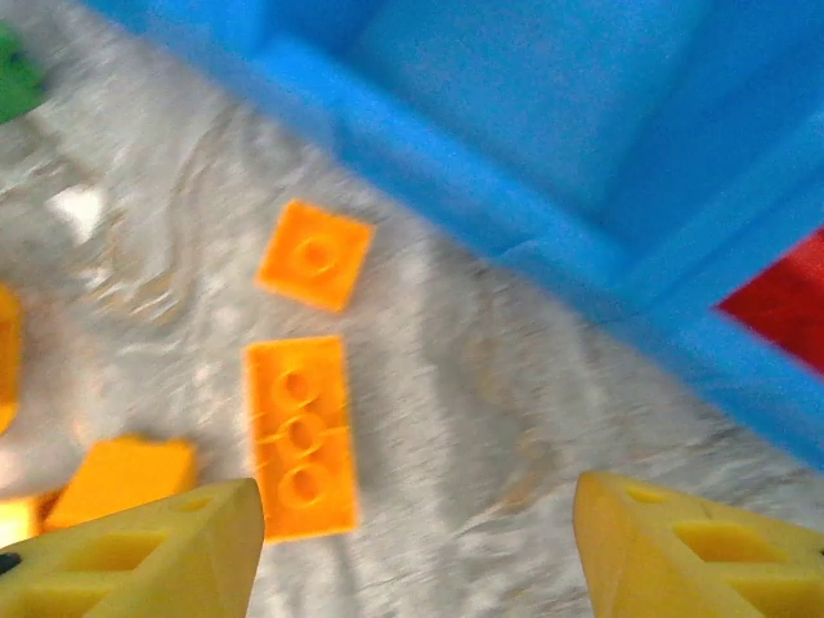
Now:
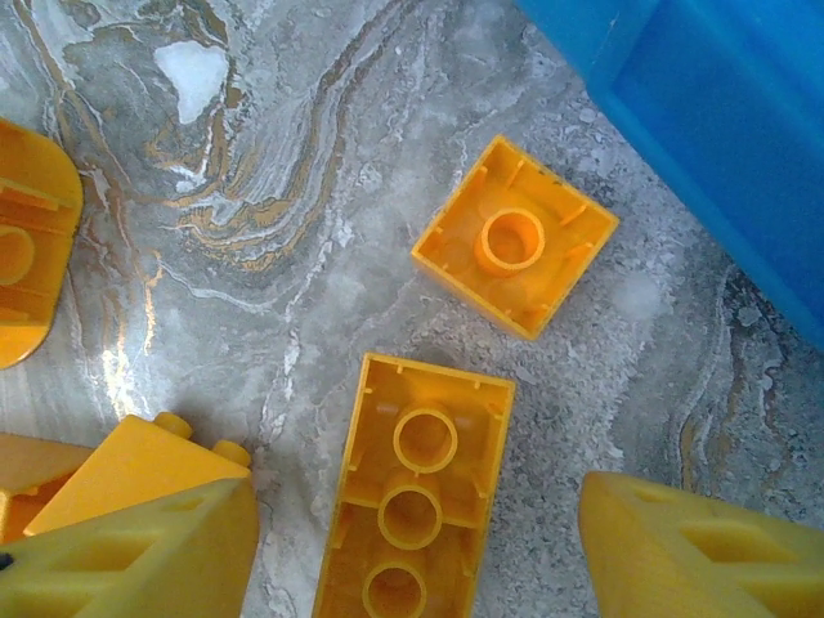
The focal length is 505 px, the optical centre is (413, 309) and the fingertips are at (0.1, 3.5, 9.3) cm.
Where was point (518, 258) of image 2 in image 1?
[323, 265]
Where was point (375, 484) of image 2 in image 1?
[274, 426]
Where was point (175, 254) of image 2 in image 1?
[101, 329]
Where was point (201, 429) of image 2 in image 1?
[150, 439]
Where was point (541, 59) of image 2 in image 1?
[312, 146]
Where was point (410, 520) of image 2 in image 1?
[300, 441]
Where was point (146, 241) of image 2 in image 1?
[77, 326]
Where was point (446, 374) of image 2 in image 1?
[296, 342]
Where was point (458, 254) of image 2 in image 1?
[287, 274]
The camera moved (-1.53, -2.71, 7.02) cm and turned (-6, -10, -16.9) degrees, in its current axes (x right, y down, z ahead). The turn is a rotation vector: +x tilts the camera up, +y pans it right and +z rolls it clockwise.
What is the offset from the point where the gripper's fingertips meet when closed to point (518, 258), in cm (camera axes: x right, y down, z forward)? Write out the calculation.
Match in image 1: (323, 265)
Lens distortion: small
Corrected for the turn = (323, 265) rotated by (6, 10, 16.9) degrees = (435, 201)
Disparity in x = 435 - 518 = -83 px
Pixels from centre = 435 - 413 = 22 px
Depth = (focal length * move right - pixels from centre * move ahead) / disparity = (505 * (-1.53) - 22 * 7.02) / (-83) = (-772.65 - 154.44) / (-83) = -927.09 / (-83) = 11.2 cm
Right of the camera = (x - centre x) * depth / focal length = (518 - 413) * 11.2 / 505 = 2.3 cm
Down from the camera = (y - centre y) * depth / focal length = (258 - 309) * 11.2 / 505 = -1.1 cm
From the fingertips = (right, down, depth) - fingertips = (2.3, -1.1, 11.2) - (0.1, 3.5, 9.3) = (2.2, -4.6, 1.9) cm
Would closing now pinch that exact spot? no
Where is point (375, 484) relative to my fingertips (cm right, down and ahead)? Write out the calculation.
Match in image 1: (274, 426)
Lens distortion: small
Corrected for the turn = (274, 426) rotated by (6, 10, 16.9) degrees = (347, 339)
Disparity in y = 339 - 484 = -145 px
Pixels from centre = 339 - 309 = 30 px
Depth = (focal length * move down - pixels from centre * move ahead) / disparity = (505 * (-2.71) - 30 * 7.02) / (-145) = (-1368.55 - 210.6) / (-145) = -1579.15 / (-145) = 10.9 cm
Right of the camera = (x - centre x) * depth / focal length = (375 - 413) * 10.9 / 505 = -0.8 cm
Down from the camera = (y - centre y) * depth / focal length = (484 - 309) * 10.9 / 505 = 3.8 cm
From the fingertips = (right, down, depth) - fingertips = (-0.8, 3.8, 10.9) - (0.1, 3.5, 9.3) = (-0.9, 0.3, 1.6) cm
Would closing now pinch that exact spot? maybe
